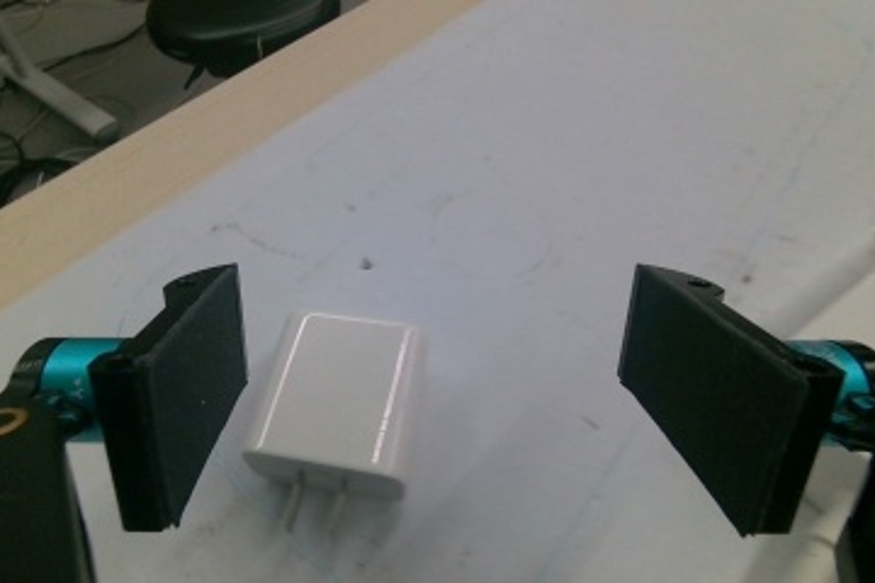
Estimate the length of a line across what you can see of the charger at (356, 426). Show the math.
Real size ≈ 4.3 cm
Opposite edges: (258, 411), (409, 435)
Size in the image = sqrt((409 - 258)^2 + (435 - 411)^2) = 153 px
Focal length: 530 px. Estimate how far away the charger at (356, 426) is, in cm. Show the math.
Distance from the camera = focal length * real size / size in the image = 530 * 4.3 / 153 = 14.9 cm
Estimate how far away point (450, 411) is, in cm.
17.5
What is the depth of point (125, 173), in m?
0.27
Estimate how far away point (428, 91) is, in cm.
28.2
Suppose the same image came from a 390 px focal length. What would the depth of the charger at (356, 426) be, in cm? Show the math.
Distance from the camera = focal length * real size / size in the image = 390 * 4.3 / 153 = 11.0 cm
